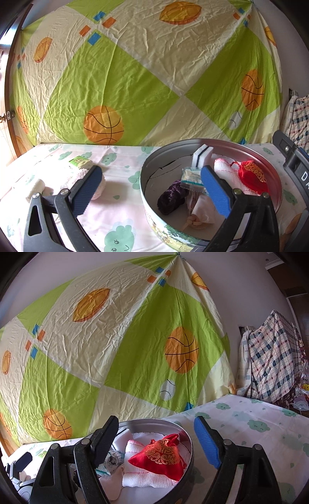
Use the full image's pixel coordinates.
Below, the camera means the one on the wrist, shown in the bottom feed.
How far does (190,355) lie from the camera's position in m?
0.402

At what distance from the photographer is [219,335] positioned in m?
0.388

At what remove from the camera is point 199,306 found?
1.205ft

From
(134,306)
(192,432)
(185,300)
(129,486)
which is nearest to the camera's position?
(129,486)

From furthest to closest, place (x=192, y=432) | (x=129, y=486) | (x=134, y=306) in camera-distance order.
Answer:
(x=134, y=306) → (x=192, y=432) → (x=129, y=486)

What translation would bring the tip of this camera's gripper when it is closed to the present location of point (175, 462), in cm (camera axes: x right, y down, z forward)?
(2.8, 7.7, 1.7)

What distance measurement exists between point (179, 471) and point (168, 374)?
308 millimetres

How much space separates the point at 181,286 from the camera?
1.168 ft

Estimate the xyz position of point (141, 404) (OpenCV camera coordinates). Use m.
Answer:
(-0.050, 0.065, 0.405)

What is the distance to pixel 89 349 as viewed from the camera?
317mm

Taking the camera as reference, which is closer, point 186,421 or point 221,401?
point 186,421

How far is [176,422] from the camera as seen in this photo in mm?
369

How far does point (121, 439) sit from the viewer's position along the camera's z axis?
0.246 metres

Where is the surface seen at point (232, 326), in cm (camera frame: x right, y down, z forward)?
(37.8, -29.3, 44.5)

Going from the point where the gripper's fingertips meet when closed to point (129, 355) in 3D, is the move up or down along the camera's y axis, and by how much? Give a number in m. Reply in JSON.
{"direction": "up", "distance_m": 0.130}

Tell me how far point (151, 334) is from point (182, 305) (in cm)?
17.5

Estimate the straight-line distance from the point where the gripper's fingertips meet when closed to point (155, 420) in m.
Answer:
0.165

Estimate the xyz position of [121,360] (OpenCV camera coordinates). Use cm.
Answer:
(-10.7, -7.9, 35.6)

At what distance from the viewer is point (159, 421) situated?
0.280 meters

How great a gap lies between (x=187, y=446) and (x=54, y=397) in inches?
17.08

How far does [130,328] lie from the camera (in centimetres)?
33.7

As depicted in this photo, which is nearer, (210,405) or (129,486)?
(129,486)

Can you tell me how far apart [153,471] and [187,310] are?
0.483 m

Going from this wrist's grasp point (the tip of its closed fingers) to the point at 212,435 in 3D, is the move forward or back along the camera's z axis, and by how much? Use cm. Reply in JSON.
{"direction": "back", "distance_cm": 5.1}

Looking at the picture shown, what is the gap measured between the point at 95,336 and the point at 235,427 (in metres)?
0.477

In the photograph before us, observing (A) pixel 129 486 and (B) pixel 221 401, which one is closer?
(A) pixel 129 486

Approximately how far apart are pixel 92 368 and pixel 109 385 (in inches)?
3.17
